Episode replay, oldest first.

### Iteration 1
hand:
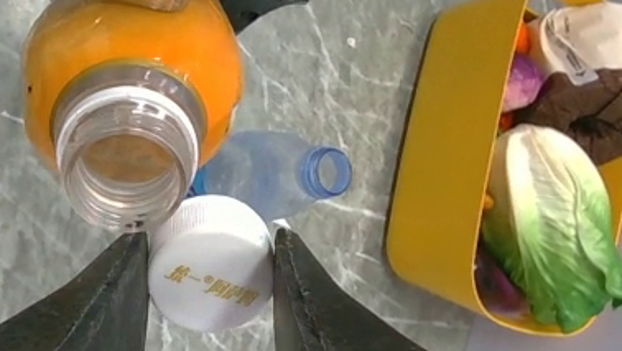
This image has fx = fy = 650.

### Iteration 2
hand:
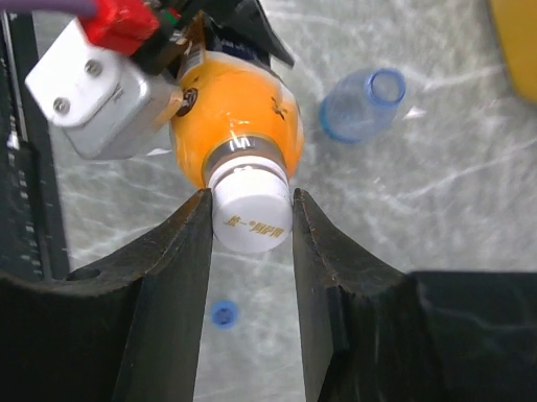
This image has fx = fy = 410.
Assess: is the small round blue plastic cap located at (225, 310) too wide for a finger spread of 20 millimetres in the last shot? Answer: Yes
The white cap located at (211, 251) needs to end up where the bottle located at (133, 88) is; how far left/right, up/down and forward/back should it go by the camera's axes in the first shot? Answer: 17 millimetres left; 36 millimetres up; 2 millimetres forward
